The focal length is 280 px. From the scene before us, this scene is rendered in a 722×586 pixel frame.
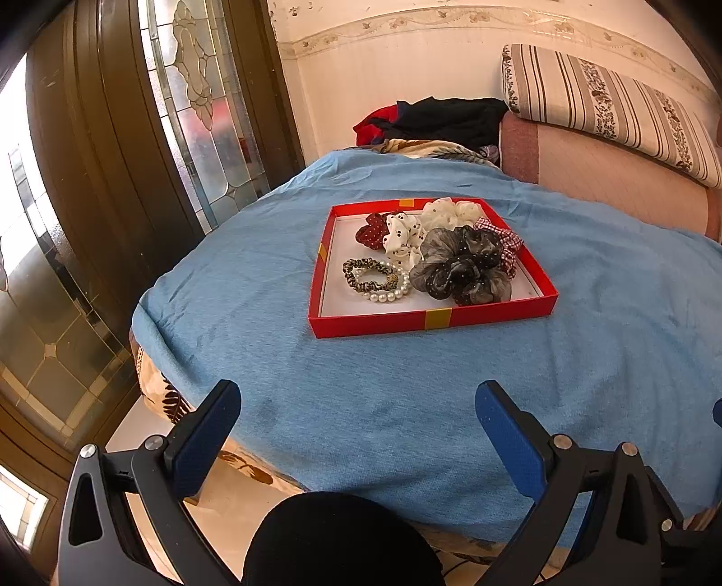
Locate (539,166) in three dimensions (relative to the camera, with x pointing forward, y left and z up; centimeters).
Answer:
(53.6, -46.1, 34.7)

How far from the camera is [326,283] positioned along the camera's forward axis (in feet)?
1.106

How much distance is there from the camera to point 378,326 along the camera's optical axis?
26.3 cm

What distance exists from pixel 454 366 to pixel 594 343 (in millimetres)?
169

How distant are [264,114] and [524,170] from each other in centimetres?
96.9

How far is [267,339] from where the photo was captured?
0.289m

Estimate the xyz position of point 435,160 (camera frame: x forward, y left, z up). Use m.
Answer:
(0.623, -0.196, 0.361)

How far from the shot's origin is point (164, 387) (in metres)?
0.330

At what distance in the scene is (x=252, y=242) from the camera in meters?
0.458

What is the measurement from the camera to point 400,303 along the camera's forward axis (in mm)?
297

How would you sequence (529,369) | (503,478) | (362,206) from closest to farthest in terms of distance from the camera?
(503,478)
(529,369)
(362,206)

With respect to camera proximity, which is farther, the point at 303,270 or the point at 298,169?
the point at 298,169

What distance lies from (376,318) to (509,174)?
0.636 metres

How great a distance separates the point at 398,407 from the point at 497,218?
0.326 m

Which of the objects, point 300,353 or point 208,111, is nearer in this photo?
point 300,353

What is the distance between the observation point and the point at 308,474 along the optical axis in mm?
194

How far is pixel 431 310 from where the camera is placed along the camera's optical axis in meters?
0.248

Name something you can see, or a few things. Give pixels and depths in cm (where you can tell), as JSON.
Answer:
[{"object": "shallow red tray", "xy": [433, 319], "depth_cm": 25.6}, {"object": "blue cloth", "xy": [361, 383], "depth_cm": 23.4}, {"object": "pearl bracelet", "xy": [388, 295]}, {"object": "glass-paned wooden door", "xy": [113, 180]}]
